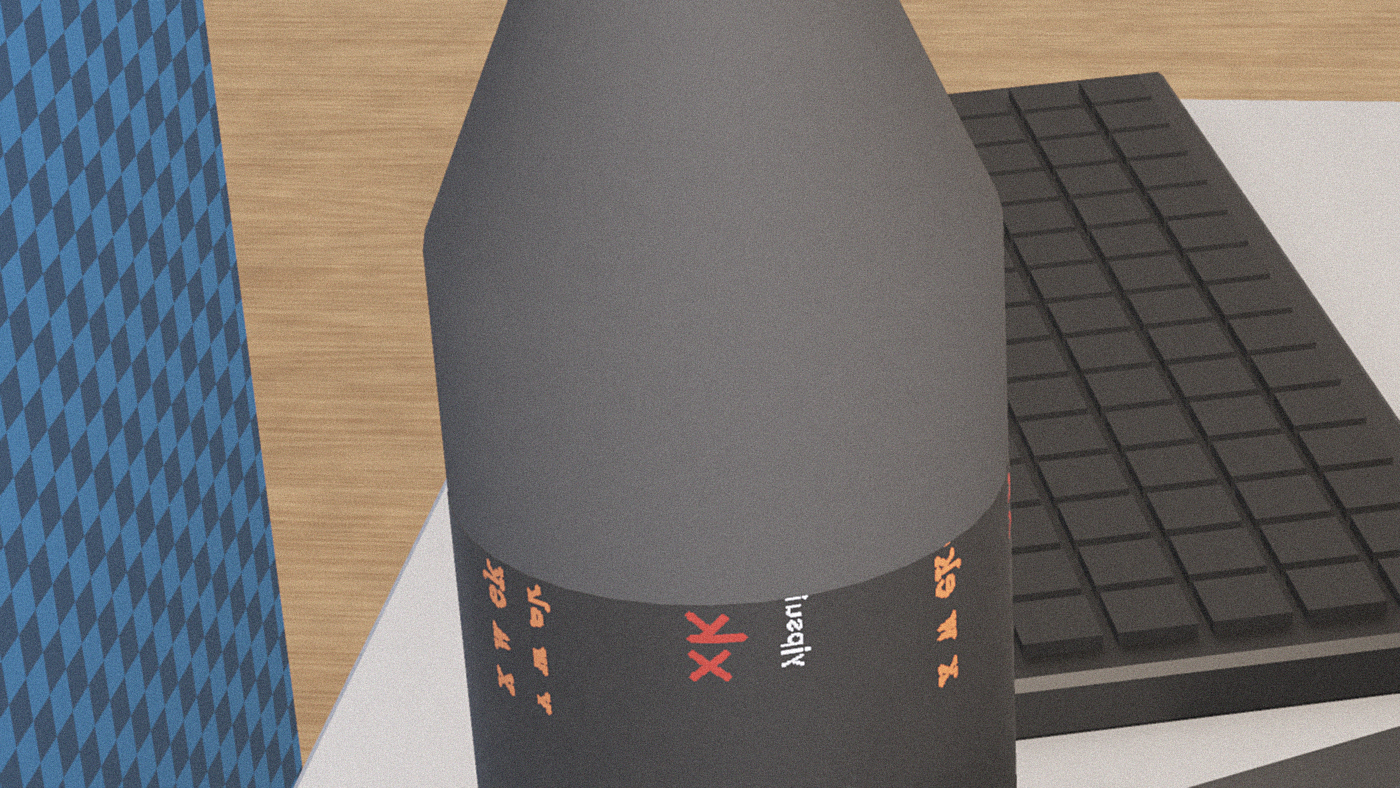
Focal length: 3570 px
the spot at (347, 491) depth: 99.4 inches
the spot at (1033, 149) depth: 36.2 inches
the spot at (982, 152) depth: 35.9 inches
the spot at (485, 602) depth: 18.5 inches
